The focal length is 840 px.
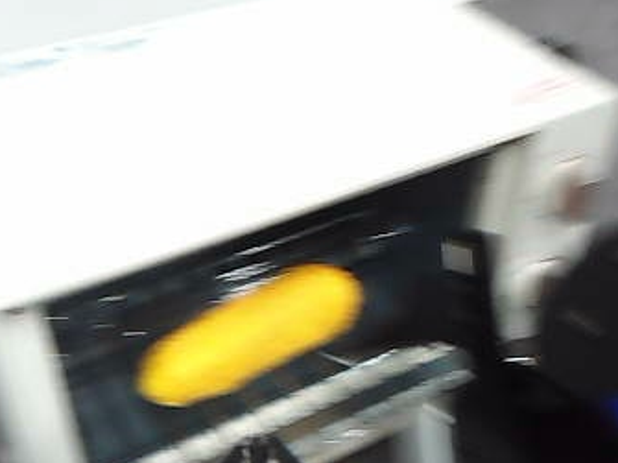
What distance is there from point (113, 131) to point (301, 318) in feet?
0.455

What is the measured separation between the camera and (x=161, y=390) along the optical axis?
0.418 m

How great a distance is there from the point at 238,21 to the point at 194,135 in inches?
5.45

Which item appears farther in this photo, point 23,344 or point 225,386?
point 225,386

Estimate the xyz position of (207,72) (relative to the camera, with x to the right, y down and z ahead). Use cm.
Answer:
(-5.8, -9.0, 48.2)

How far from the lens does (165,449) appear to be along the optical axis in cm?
44.7

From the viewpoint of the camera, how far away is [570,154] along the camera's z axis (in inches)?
18.66

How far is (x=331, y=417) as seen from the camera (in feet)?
1.672

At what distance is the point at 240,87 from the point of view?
0.468m

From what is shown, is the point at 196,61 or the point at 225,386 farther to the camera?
the point at 196,61

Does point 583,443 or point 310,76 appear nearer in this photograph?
point 583,443

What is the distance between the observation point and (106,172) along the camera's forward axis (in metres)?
0.398

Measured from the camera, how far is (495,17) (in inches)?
40.78

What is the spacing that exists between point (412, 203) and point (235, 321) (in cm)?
16.4

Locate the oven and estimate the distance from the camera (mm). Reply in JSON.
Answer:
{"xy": [211, 130], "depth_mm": 431}

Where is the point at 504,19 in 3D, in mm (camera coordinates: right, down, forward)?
(230, -249, 1032)

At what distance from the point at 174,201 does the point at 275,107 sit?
0.096 metres

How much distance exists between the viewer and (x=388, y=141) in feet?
1.393
